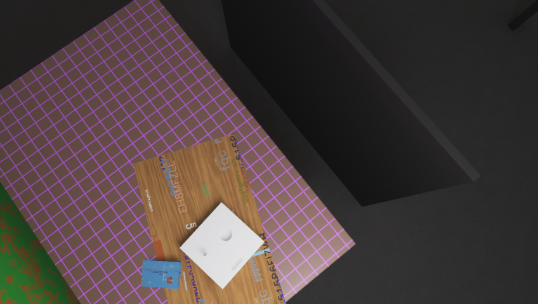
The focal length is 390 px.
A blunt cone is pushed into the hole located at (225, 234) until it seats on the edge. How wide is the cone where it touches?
approximately 3 cm
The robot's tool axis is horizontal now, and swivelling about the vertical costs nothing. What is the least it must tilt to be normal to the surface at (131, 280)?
approximately 90 deg
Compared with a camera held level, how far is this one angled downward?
approximately 79 deg
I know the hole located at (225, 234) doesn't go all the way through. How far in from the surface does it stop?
approximately 1 cm
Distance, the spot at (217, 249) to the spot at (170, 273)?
approximately 13 cm
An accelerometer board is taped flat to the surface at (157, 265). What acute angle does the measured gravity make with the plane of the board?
approximately 73 deg
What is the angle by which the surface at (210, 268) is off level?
approximately 0 deg
